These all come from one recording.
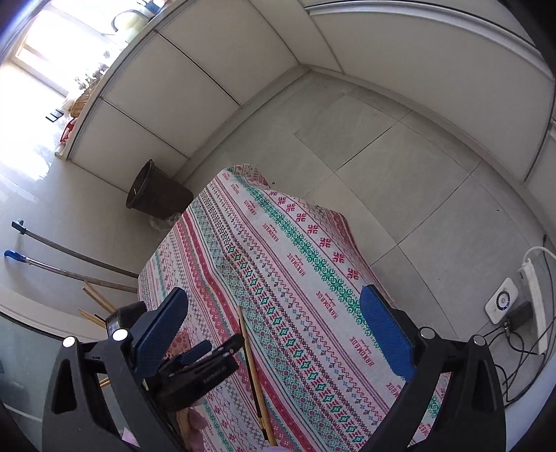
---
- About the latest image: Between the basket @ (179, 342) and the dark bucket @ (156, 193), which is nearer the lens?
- the basket
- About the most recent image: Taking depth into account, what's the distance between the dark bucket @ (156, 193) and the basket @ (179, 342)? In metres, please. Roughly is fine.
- roughly 0.76 m
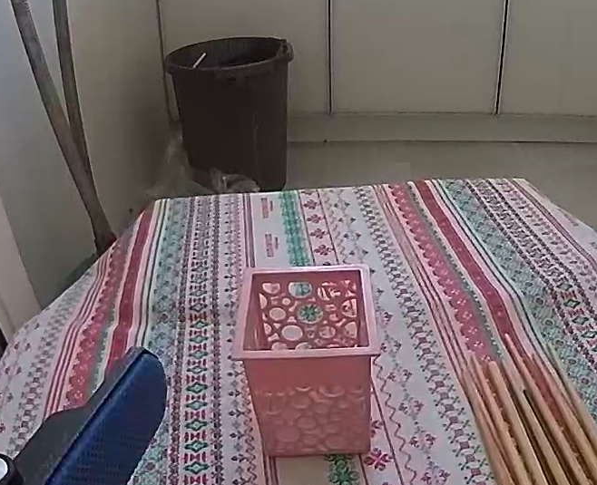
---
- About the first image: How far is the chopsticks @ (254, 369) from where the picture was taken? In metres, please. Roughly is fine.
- roughly 0.25 m
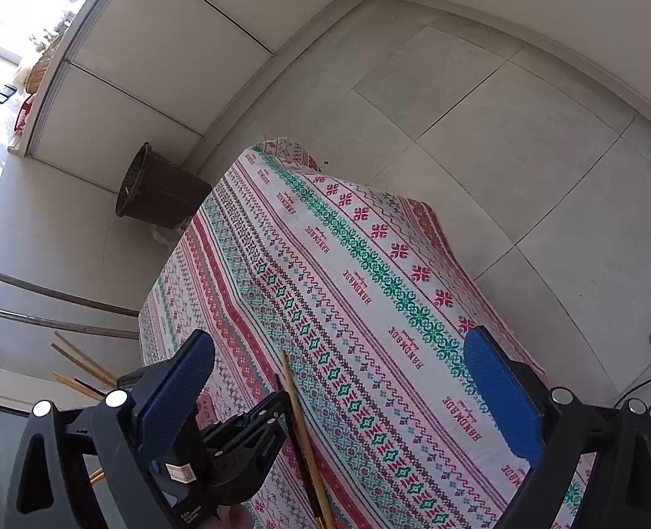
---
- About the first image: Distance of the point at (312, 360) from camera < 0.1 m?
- no
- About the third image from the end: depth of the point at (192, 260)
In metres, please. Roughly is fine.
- roughly 0.41 m
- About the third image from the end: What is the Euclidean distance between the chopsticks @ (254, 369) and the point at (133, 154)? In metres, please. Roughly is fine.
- roughly 1.15 m
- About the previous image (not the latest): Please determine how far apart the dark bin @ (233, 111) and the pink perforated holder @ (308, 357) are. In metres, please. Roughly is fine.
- roughly 0.81 m
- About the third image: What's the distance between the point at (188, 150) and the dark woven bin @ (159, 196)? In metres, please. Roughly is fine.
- roughly 0.30 m
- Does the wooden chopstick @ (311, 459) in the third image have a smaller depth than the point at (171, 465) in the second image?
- yes
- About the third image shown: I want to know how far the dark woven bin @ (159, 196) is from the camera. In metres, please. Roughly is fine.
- roughly 0.87 m
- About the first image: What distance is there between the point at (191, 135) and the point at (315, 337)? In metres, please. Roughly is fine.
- roughly 1.10 m
